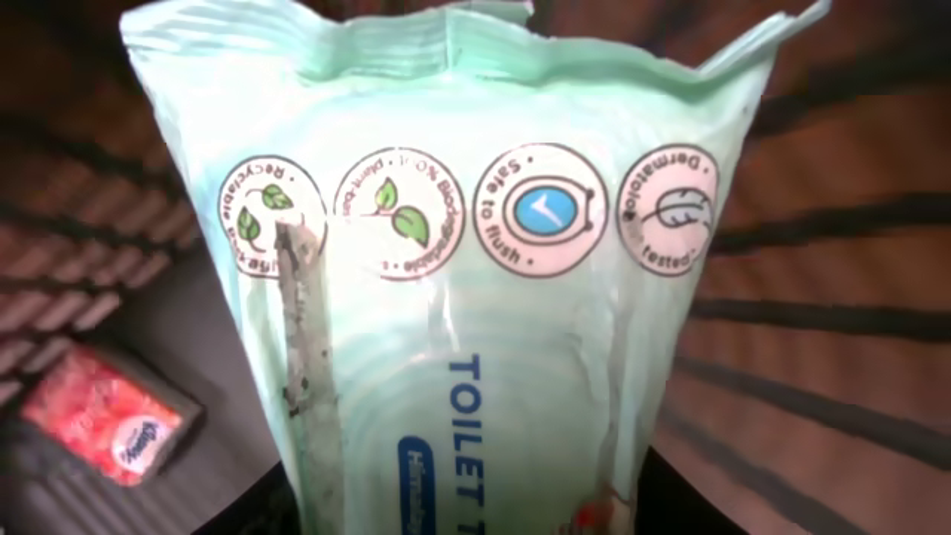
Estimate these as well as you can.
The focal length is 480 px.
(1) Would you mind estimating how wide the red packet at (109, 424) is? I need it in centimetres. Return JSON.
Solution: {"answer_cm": 7.5}
